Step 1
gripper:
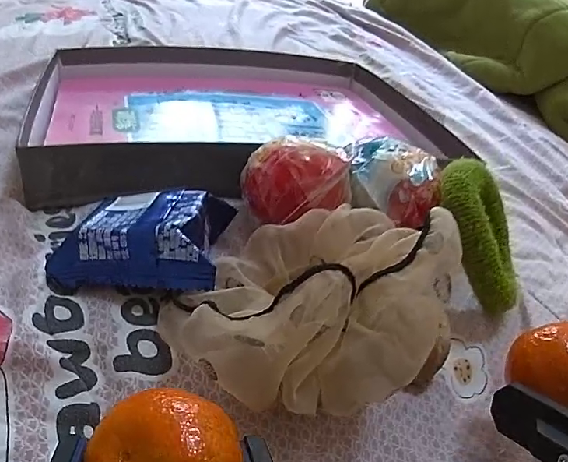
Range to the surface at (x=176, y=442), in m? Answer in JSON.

{"answer_m": 0.092}

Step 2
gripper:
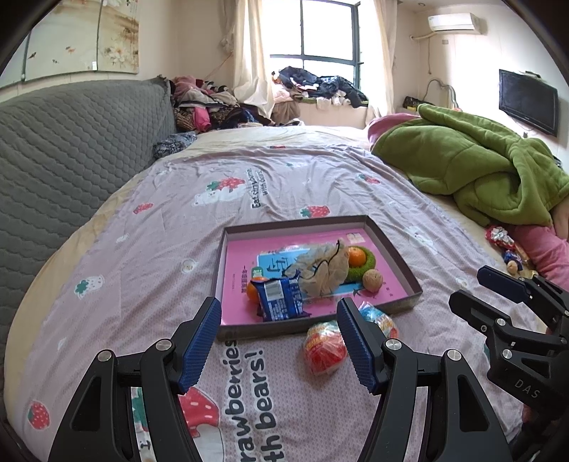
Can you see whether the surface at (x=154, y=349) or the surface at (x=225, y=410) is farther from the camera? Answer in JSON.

{"answer": "surface at (x=225, y=410)"}

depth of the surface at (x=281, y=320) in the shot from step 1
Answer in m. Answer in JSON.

{"answer_m": 0.140}

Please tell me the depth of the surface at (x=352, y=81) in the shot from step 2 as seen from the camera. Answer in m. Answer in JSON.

{"answer_m": 2.672}

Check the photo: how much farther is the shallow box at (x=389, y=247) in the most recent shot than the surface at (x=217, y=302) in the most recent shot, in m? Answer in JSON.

{"answer_m": 0.249}

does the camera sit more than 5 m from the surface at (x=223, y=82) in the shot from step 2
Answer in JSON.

{"answer": false}

